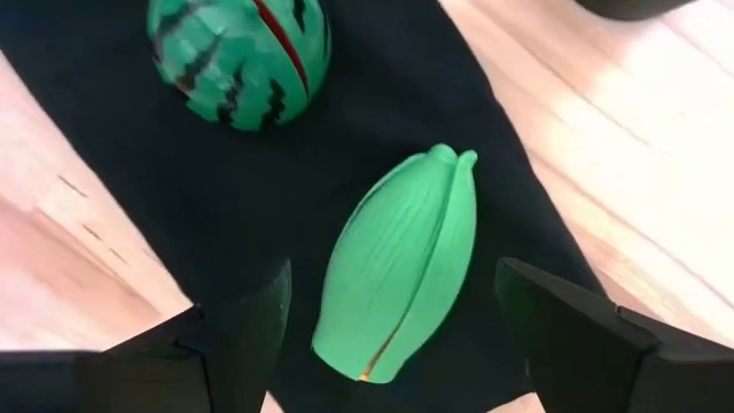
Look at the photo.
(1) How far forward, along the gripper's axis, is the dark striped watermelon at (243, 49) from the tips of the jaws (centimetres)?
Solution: Projected onto the approach axis, the distance from the fingertips to the dark striped watermelon at (243, 49) comes to 4.2cm.
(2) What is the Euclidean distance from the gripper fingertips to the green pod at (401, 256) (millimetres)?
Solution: The gap from the gripper tips to the green pod at (401, 256) is around 20mm.
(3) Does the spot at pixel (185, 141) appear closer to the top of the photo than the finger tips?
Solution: Yes.
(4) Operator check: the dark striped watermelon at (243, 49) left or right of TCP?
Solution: With the gripper as reference, the dark striped watermelon at (243, 49) sits to the left.
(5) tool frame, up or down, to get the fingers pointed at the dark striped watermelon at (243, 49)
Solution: For pointing at the dark striped watermelon at (243, 49), the required vertical shift in the gripper's frame is up.
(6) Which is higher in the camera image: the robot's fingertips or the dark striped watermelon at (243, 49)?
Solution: In the camera image, the dark striped watermelon at (243, 49) appears higher than the robot's fingertips.
